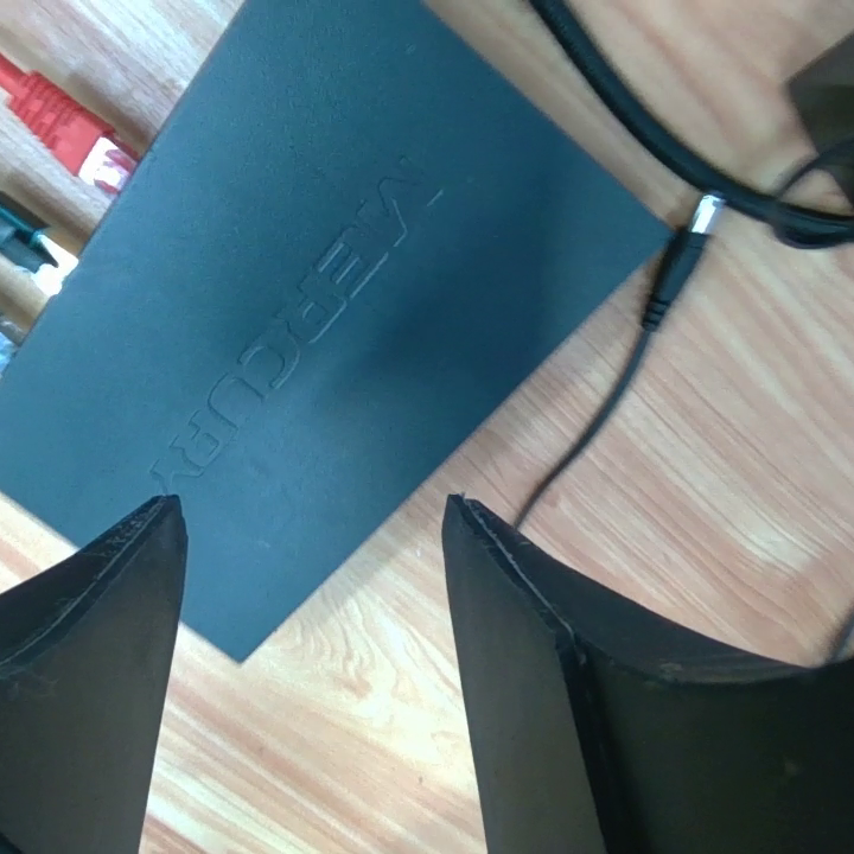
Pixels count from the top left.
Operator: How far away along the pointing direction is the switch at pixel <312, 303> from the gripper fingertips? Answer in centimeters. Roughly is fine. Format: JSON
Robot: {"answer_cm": 5}
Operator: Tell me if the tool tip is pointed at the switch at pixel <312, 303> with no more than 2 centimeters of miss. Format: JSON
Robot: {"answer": true}
